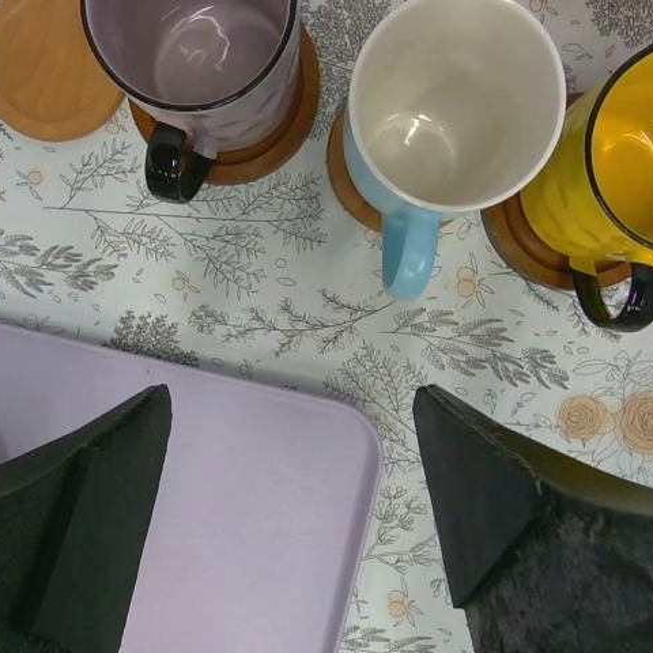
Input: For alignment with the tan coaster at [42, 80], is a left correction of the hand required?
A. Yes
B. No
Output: A
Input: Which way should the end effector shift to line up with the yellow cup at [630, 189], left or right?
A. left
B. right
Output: B
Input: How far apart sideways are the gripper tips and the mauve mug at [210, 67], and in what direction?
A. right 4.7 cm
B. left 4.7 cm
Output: B
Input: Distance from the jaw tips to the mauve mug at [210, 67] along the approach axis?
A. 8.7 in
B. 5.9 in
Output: A
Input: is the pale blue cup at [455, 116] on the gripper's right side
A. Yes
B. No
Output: A
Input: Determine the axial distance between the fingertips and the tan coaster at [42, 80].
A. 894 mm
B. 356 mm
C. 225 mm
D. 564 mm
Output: C
